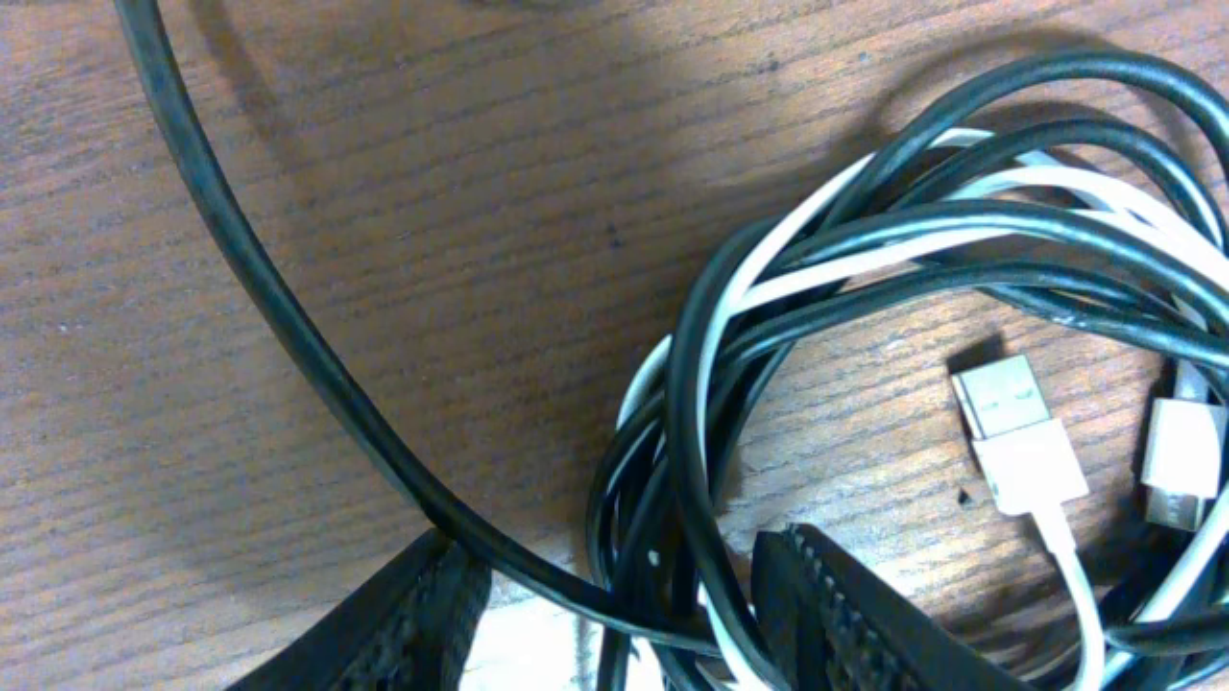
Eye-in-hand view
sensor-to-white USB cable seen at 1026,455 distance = 4.3 in
